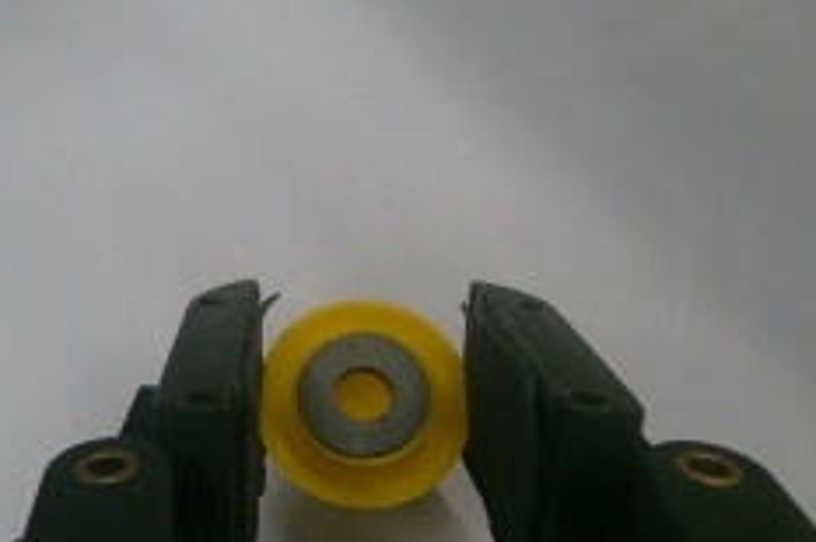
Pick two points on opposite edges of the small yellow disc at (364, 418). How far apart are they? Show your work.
True size ≈ 2.5 cm
Edge pixels: (364, 302), (364, 505)
Size in pixels = 505 - 302 = 203 px
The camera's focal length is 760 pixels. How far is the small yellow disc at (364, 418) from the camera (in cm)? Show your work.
Depth = focal length × true size / size in pixels = 760 × 2.5 / 203 = 9.4 cm
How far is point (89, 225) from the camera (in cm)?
14.8
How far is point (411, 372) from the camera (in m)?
0.092
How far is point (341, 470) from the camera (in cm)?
9.4
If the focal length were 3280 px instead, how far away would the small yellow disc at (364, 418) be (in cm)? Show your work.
Depth = focal length × true size / size in pixels = 3280 × 2.5 / 203 = 40.4 cm
